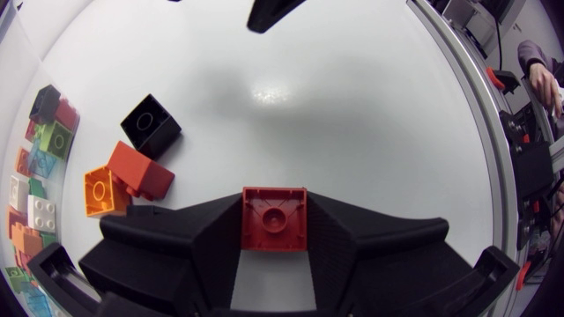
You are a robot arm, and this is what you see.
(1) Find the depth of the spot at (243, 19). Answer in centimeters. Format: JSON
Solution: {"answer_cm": 18.5}
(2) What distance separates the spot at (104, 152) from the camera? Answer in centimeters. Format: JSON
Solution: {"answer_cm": 12.3}
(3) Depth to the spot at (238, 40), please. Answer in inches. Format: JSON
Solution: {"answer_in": 6.7}
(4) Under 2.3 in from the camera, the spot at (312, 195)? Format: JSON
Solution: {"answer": false}
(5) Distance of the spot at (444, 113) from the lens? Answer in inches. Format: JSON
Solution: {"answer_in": 5.9}
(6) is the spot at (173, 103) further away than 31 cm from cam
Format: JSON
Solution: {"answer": false}
